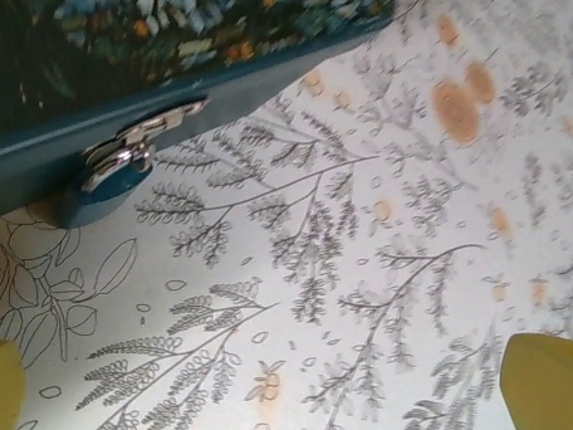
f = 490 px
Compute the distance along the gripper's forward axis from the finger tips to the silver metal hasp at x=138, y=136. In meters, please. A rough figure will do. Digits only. 0.03
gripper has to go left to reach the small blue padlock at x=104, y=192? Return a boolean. true
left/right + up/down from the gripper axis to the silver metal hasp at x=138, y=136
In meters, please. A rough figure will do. left 0.03; up 0.03
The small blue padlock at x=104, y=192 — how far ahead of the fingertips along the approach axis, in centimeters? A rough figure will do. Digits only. 5
